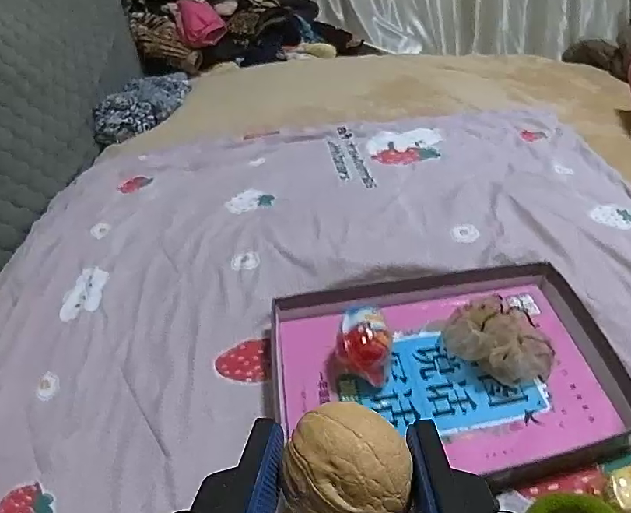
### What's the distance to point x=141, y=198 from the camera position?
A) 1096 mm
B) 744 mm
B) 744 mm

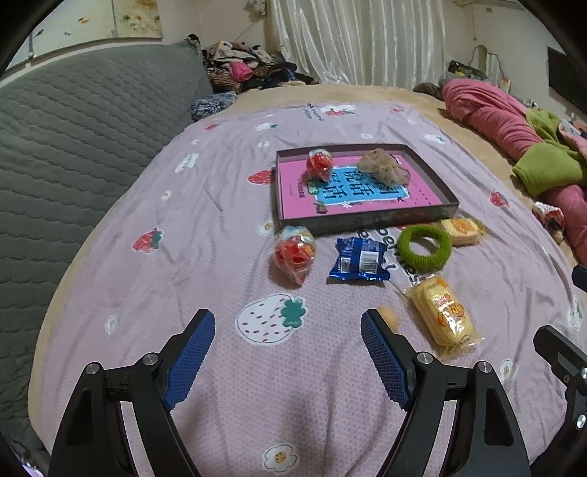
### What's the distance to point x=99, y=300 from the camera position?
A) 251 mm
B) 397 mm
A) 251 mm

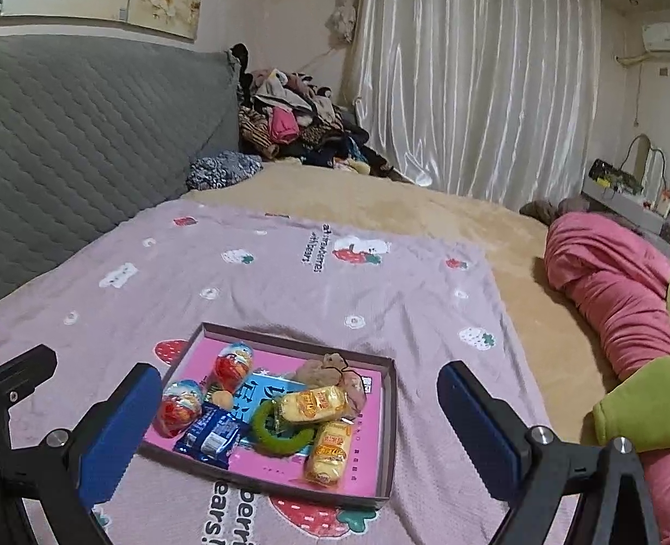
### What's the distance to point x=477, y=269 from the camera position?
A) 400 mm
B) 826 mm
B) 826 mm

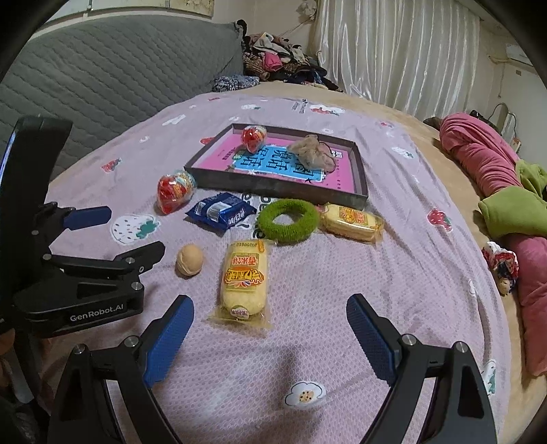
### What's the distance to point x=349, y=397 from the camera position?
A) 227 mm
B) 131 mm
B) 131 mm

